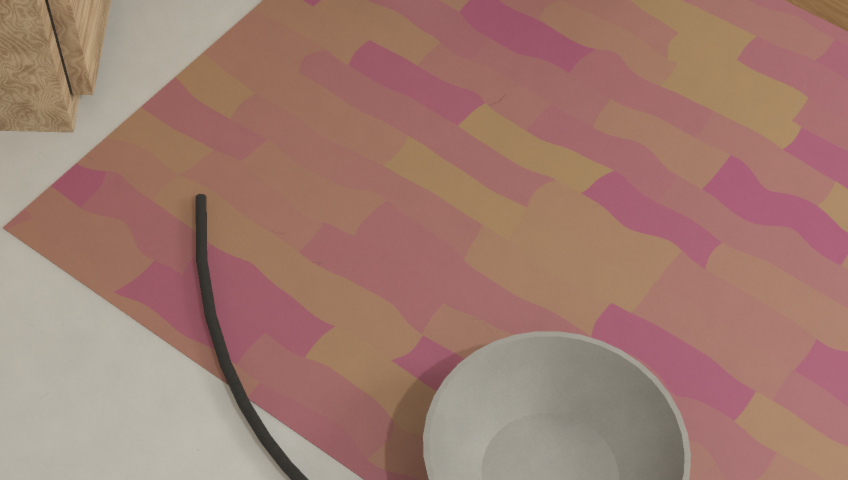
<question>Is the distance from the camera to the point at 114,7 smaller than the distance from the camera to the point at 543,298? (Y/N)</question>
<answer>N</answer>
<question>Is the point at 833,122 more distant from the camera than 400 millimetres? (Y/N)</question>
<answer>Y</answer>
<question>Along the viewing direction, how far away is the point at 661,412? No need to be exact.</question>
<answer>697 millimetres.</answer>
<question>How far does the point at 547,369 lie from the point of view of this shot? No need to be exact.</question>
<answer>721 millimetres from the camera.</answer>
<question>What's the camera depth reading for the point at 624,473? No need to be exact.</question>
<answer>It's about 703 millimetres away.</answer>
